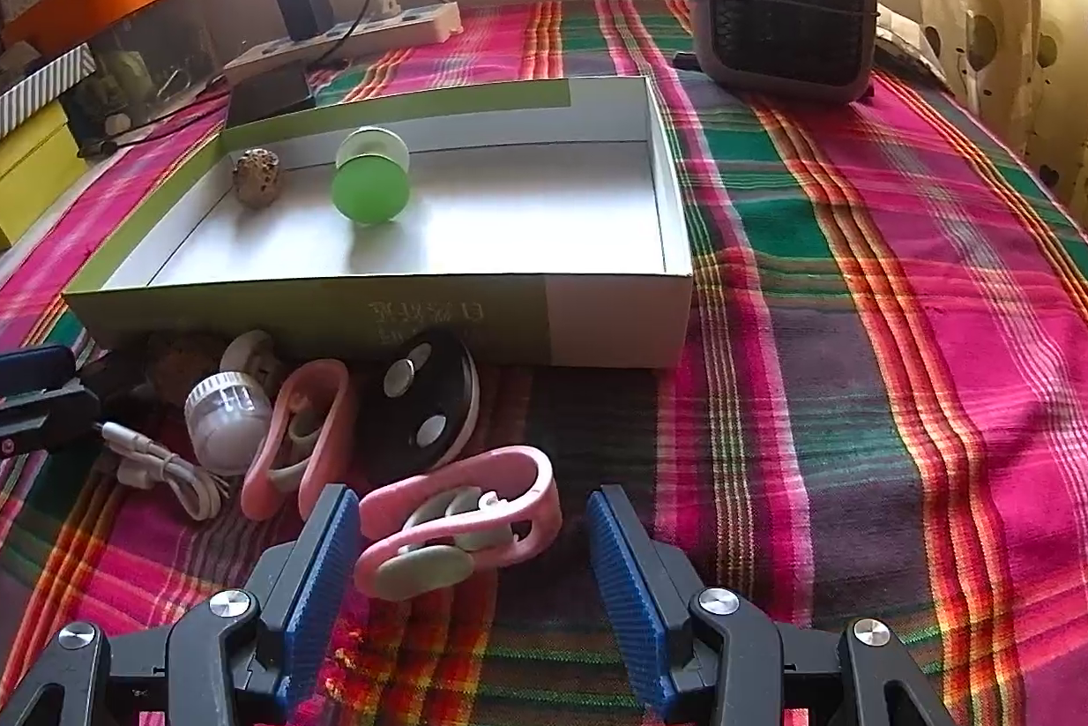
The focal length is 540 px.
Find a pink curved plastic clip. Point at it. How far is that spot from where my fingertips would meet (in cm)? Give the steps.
Where the fingertips would meet: at (472, 511), depth ~ 12.9 cm
Pink curved plastic clip: at (317, 392), depth ~ 15.3 cm
Ahead = object depth - fingertip depth = 15.3 - 12.9 = 2.4 cm
Right of the fingertips ~ -4.4 cm
Down from the fingertips ~ -2.8 cm
Straight-line distance = sqrt(ahead**2 + right**2 + down**2) = sqrt(2.4**2 + (-4.4)**2 + (-2.8)**2) = 5.7 cm
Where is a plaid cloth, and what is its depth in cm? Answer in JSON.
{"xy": [914, 415], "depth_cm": 12.0}
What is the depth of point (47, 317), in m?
0.26
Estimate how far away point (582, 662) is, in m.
0.10
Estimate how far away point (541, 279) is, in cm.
13.4
